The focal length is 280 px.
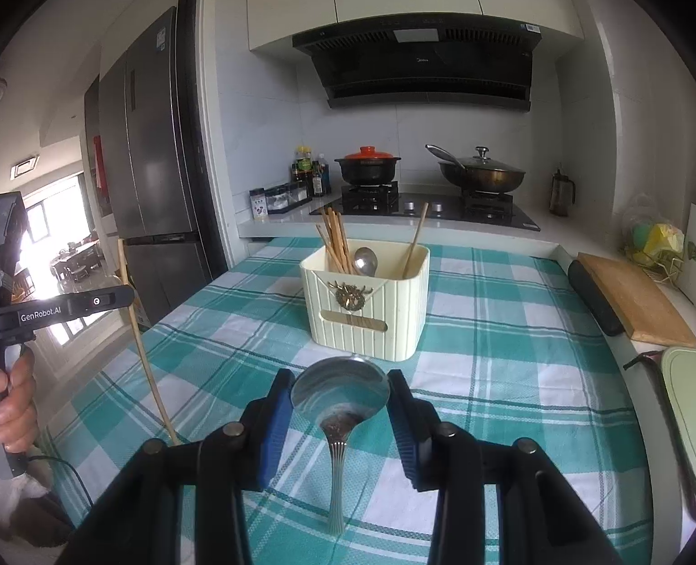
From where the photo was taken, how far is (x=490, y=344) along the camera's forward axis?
0.376 meters

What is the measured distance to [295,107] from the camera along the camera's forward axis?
117.3 cm

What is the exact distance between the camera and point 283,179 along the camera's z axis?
118.2 centimetres

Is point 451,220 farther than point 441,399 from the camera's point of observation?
Yes

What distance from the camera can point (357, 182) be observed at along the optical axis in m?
0.993

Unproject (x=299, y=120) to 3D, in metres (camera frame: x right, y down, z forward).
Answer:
(-0.235, -0.821, 1.223)

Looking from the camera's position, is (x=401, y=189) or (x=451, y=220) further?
(x=401, y=189)

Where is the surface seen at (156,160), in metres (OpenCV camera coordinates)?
(-0.776, -0.520, 0.872)

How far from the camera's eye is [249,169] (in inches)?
37.67

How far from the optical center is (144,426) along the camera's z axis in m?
0.265

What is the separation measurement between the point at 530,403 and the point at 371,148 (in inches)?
38.12

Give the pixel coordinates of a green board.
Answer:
(686, 405)

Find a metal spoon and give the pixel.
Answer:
(341,392)

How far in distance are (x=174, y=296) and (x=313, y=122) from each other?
112.0 cm

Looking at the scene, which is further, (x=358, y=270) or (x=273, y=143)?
(x=273, y=143)

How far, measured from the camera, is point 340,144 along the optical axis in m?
1.247

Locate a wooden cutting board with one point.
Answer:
(634,297)

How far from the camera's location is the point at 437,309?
47.4 cm

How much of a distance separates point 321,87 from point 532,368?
141.4 cm

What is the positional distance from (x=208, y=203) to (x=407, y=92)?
0.903m
